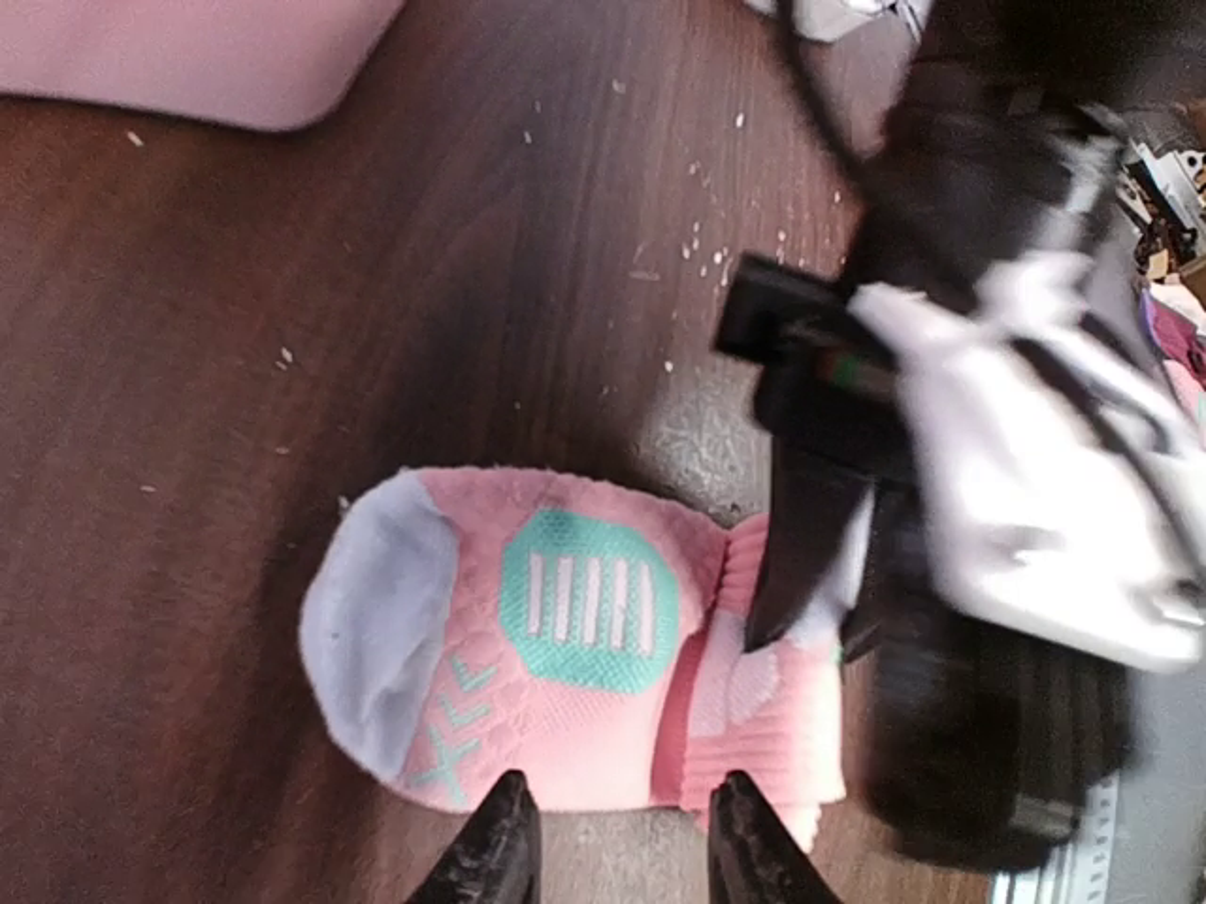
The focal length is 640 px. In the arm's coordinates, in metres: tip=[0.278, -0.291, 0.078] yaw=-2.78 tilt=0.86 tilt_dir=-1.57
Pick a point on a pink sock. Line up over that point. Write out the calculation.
Pink sock: at (541, 622)
Going straight down, the gripper lands at: (521, 759)
Error right in the image: about 0.000 m
Error up in the image: about 0.035 m
Image right, in the arm's axes = (cos(yaw), sin(yaw)) = (cos(-2.78), sin(-2.78)) = (-0.935, -0.354)
Image up, in the arm's axes = (-sin(yaw), cos(yaw)) = (0.354, -0.935)
Move = error right * image right + error up * image up = 0.000 * (-0.935, -0.354) + 0.035 * (0.354, -0.935) = (0.012, -0.033) m
Target = tip + move = (0.278, -0.291) + (0.012, -0.033) = (0.290, -0.324) m
Length of the move = sqrt(0.012^2 + (-0.033)^2) = 0.035 m
Lined up to begin with (within 0.02 m)? 0.035 >= 0.02, so no
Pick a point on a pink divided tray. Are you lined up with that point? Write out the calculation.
Pink divided tray: at (257, 64)
Going straight down, the gripper lands at: (521, 759)
Error right in the image: about -0.128 m
Error up in the image: about 0.226 m
Image right, in the arm's axes = (cos(yaw), sin(yaw)) = (cos(-2.78), sin(-2.78)) = (-0.935, -0.354)
Image up, in the arm's axes = (-sin(yaw), cos(yaw)) = (0.354, -0.935)
Move = error right * image right + error up * image up = -0.128 * (-0.935, -0.354) + 0.226 * (0.354, -0.935) = (0.200, -0.166) m
Target = tip + move = (0.278, -0.291) + (0.200, -0.166) = (0.478, -0.457) m
Length of the move = sqrt(0.200^2 + (-0.166)^2) = 0.260 m
Lined up (within 0.02 m)? 0.260 >= 0.02, so no
